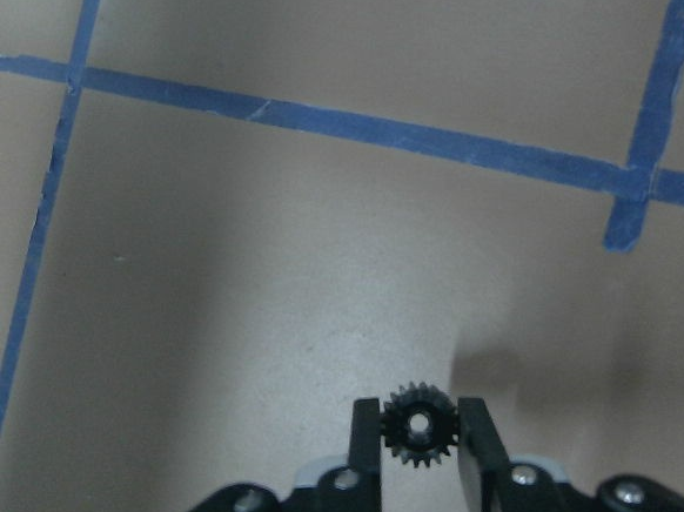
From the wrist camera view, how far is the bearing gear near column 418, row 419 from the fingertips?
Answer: That's about 0.4 cm.
